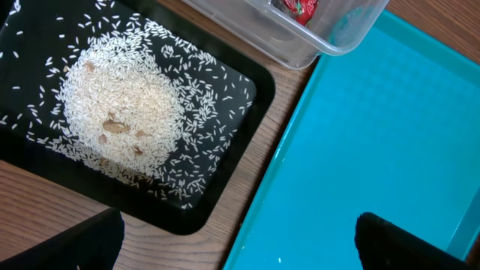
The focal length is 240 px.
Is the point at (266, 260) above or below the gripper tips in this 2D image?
below
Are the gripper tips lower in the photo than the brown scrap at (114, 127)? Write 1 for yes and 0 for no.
1
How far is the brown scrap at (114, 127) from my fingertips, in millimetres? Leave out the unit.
208
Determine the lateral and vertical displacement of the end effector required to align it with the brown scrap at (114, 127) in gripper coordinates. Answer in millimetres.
131 left / 31 down
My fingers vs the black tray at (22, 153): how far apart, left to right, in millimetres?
212 left
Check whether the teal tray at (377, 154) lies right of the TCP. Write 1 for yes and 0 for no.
1
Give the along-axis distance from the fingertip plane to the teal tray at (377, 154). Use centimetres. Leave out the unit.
19.0
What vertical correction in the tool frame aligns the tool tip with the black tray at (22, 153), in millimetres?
47 down
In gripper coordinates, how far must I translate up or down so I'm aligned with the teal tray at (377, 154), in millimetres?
81 down
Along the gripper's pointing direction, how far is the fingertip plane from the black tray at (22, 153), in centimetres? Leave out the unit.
13.2
